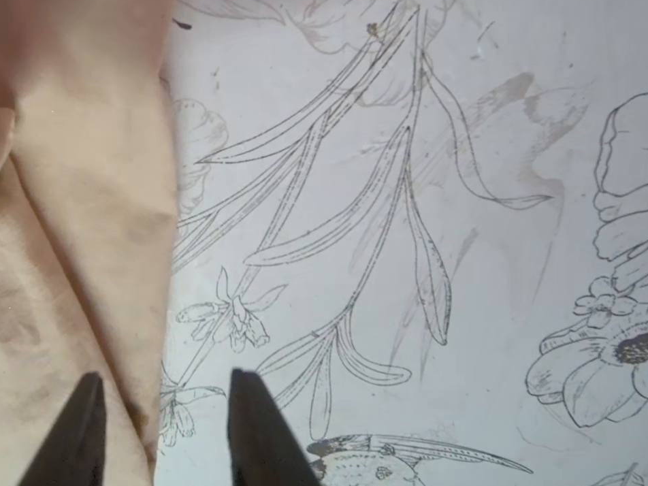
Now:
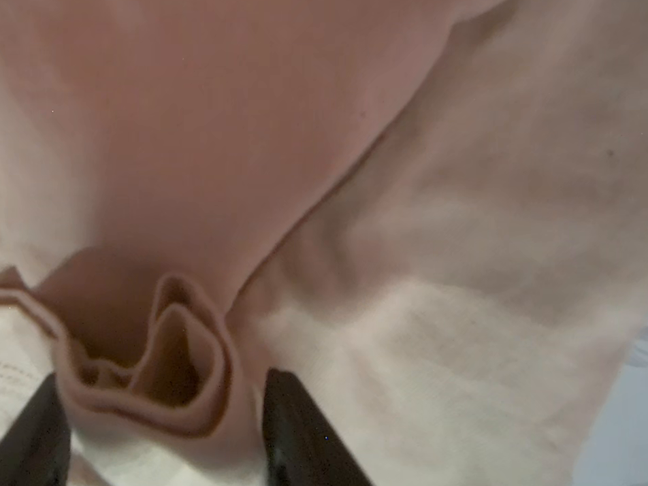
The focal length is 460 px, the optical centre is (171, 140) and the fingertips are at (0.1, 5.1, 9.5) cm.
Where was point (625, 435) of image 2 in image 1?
[250, 83]
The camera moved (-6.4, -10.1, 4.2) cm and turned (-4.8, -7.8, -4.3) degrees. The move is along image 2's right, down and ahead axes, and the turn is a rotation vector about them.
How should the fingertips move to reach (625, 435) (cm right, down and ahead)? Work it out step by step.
Match in image 1: (250, 83)
Lens distortion: small
Corrected for the turn = (250, 83) rotated by (4.8, 7.8, 4.3) degrees = (324, 50)
Shift in y = 50 - 435 = -385 px
Pixels from centre = 50 - 140 = -90 px
Depth = (focal length · move down - pixels from centre · move ahead) / shift = (460 · (-10.1) - (-90) · 4.2) / (-385) = (-4646 - (-378)) / (-385) = -4268 / (-385) = 11.1 cm
Right of the camera ≈ 11.0 cm
Down from the camera ≈ 6.7 cm
From the fingertips = (right, down, depth) - fingertips = (11.0, 6.7, 11.1) - (0.1, 5.1, 9.5) = (10.9, 1.6, 1.6) cm
If I closed now, would that point be between the fingertips? no
